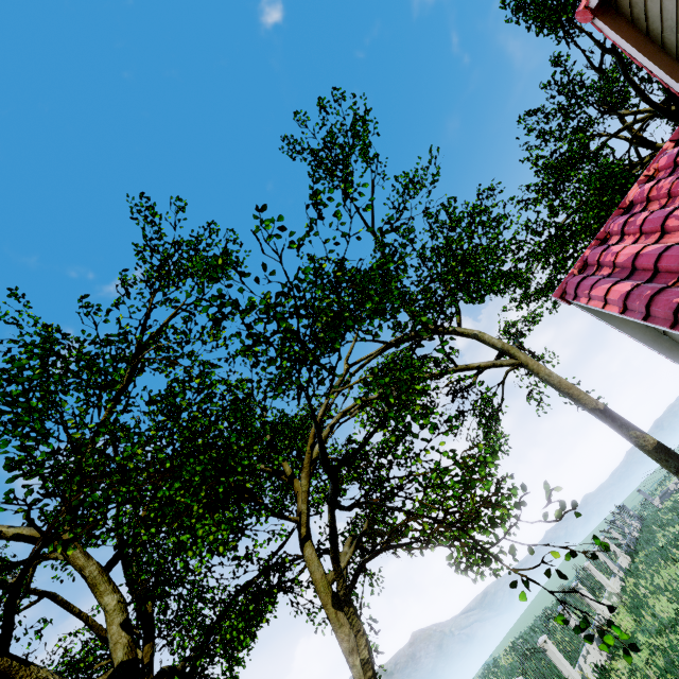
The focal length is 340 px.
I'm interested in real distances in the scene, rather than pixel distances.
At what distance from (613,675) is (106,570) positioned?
692 inches

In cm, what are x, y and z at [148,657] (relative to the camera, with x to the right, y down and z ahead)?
(-719, 1193, 1274)

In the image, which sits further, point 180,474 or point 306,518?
point 306,518

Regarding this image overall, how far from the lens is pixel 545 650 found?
13.8 metres

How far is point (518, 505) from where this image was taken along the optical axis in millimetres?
5148

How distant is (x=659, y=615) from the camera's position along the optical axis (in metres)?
13.3

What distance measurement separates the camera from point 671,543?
61.2 ft

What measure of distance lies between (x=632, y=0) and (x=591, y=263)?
5.26 meters

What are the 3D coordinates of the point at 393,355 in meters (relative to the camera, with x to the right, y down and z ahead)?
(4.26, 1.31, 27.02)

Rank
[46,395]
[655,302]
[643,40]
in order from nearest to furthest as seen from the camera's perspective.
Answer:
1. [655,302]
2. [643,40]
3. [46,395]

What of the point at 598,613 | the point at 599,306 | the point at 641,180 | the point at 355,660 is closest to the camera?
the point at 599,306

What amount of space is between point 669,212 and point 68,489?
11.1m

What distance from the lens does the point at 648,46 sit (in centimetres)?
692

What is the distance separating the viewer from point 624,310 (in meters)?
4.54

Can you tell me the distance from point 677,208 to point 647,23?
5.14 m

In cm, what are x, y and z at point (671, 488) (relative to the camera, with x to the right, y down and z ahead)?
(3105, 1396, 3180)

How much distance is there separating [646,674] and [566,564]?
78506 mm

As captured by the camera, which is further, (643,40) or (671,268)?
(643,40)

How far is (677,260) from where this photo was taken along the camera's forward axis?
402 cm

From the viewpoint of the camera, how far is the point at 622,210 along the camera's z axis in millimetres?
5680

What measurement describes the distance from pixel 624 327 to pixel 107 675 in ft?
40.3

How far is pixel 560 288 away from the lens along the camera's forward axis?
617cm

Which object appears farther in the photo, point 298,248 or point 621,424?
point 621,424
